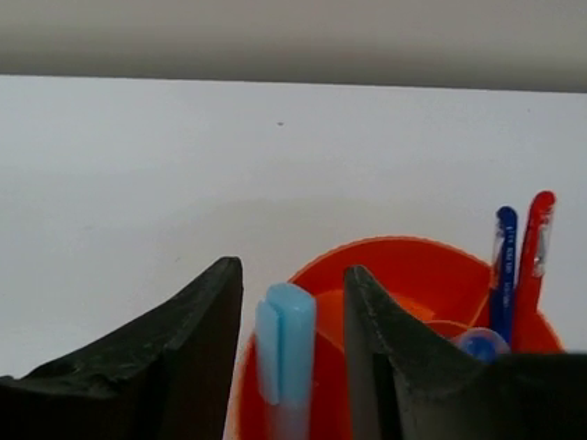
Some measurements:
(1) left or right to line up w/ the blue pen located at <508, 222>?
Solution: right
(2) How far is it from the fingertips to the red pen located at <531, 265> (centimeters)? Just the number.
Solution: 12.4
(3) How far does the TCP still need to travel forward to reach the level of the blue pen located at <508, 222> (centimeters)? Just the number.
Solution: 5.9
